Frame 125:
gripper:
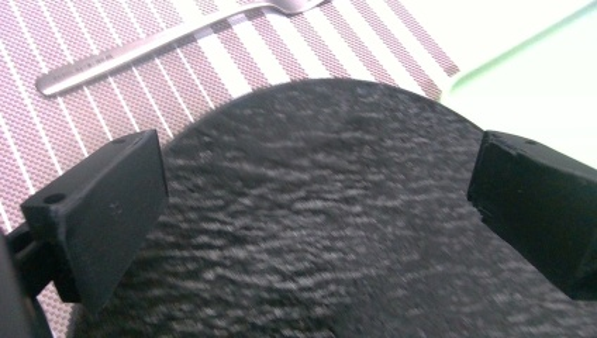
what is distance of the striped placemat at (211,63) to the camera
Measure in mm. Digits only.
168
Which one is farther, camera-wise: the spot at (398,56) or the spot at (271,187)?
spot at (398,56)
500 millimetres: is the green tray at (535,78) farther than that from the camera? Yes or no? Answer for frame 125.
No.
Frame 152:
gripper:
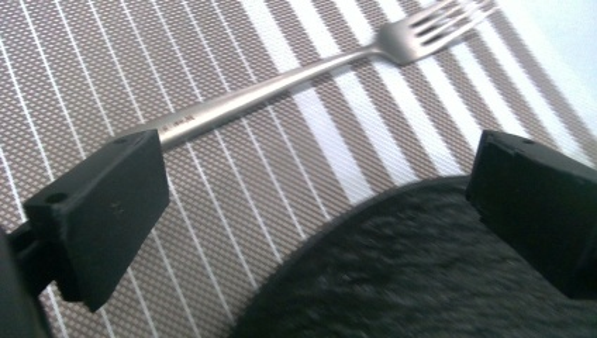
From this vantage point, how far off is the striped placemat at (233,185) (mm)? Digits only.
124
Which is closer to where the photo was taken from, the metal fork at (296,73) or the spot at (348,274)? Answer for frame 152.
spot at (348,274)
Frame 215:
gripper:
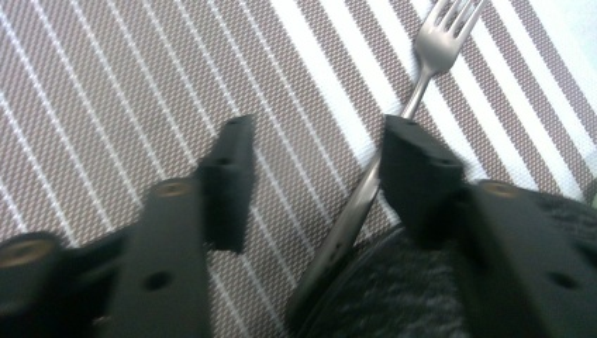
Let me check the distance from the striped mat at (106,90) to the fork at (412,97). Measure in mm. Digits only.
133
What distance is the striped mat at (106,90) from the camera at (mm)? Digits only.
119
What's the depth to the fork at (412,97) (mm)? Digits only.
145
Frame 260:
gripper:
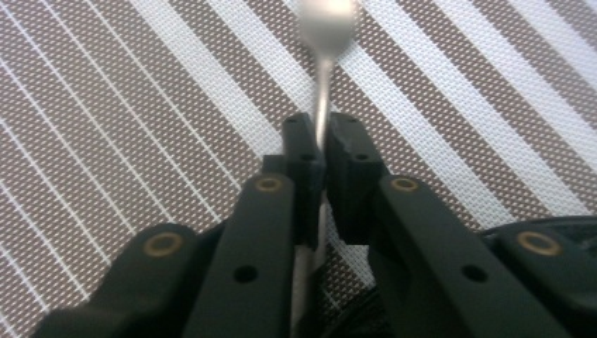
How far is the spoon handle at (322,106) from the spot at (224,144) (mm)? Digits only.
37
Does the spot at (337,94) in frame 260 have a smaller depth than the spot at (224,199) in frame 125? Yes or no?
Yes.
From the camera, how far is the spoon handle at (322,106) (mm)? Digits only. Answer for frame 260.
108
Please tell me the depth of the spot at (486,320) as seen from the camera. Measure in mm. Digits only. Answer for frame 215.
65
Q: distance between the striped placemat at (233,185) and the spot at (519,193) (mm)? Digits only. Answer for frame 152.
94
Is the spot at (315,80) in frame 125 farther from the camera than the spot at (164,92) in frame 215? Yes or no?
Yes.
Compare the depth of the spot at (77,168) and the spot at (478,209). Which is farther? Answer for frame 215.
spot at (77,168)
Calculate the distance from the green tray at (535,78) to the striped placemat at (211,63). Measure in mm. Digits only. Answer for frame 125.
205
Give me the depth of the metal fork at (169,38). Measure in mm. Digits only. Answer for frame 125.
169
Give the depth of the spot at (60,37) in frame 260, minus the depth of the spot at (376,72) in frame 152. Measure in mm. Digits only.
-36
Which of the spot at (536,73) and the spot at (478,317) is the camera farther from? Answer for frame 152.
spot at (536,73)
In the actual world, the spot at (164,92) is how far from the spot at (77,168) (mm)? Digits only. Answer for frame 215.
43
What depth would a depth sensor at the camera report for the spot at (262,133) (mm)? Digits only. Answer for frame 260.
110
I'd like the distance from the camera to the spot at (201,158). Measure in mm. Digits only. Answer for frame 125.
130
